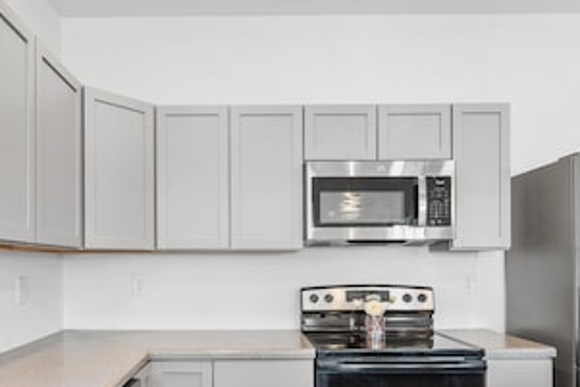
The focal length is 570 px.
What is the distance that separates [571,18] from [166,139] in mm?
2380

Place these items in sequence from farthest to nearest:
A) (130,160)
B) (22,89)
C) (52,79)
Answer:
(130,160), (52,79), (22,89)

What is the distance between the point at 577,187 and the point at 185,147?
1802mm

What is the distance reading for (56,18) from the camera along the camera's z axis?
10.7ft

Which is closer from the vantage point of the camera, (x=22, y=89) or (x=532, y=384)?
(x=22, y=89)

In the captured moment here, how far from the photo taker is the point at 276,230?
2908mm

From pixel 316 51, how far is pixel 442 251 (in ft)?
4.33

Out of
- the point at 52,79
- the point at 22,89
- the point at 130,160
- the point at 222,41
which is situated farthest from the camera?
the point at 222,41

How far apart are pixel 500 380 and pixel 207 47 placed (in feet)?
7.57

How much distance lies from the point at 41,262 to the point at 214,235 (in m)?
0.89

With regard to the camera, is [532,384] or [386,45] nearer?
[532,384]

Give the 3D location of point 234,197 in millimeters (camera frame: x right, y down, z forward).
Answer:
(-291, 30, 2906)

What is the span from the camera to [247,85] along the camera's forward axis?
332 cm

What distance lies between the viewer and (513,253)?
124 inches

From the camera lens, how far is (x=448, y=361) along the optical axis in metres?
2.48

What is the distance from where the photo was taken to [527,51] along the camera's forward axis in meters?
3.47

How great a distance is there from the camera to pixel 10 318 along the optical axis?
2.38m

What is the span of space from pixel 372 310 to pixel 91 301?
1.56 meters

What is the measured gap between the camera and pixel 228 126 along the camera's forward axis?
2.94 metres

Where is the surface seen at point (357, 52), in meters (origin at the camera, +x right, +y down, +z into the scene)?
(0.36, -0.76, 3.39)

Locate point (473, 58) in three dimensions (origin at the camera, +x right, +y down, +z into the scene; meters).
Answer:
(1.01, -0.73, 3.44)

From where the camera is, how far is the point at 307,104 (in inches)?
123
